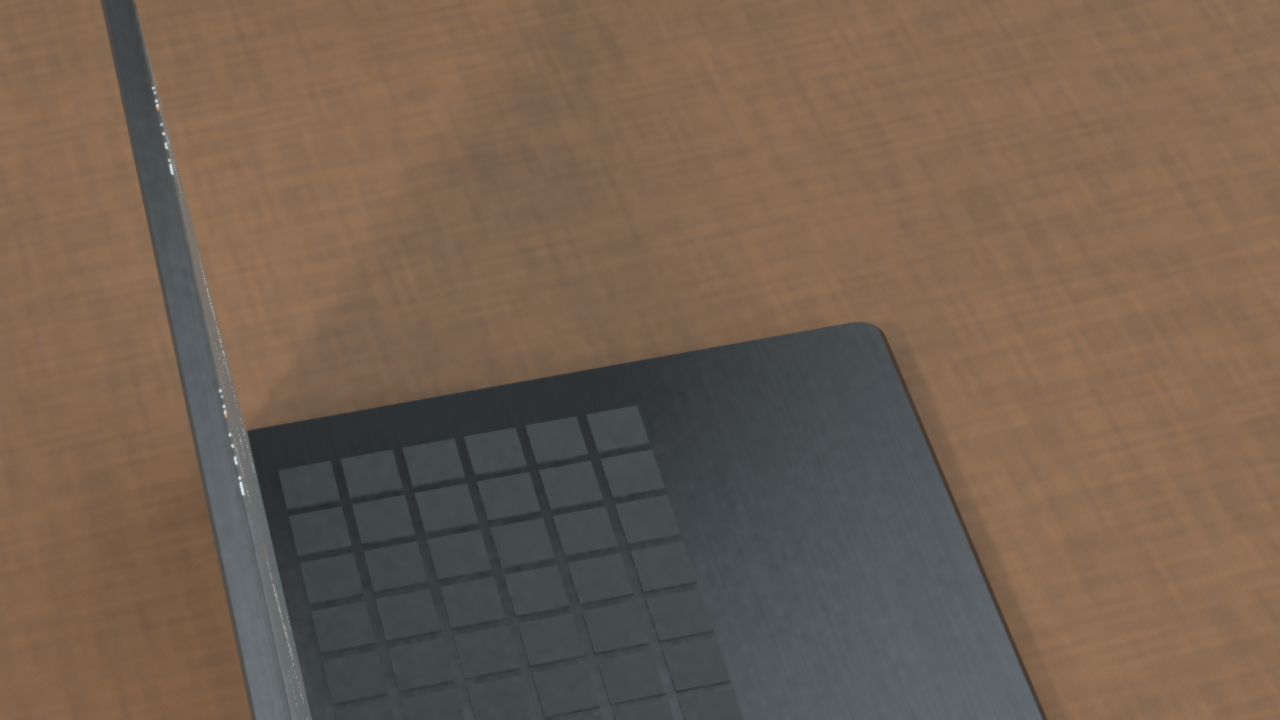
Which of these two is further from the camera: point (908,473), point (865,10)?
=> point (865,10)
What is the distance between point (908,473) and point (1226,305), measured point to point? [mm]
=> 136 mm
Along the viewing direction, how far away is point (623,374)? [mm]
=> 1035 mm
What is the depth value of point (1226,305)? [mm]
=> 1073 mm
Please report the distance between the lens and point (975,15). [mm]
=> 1174 mm
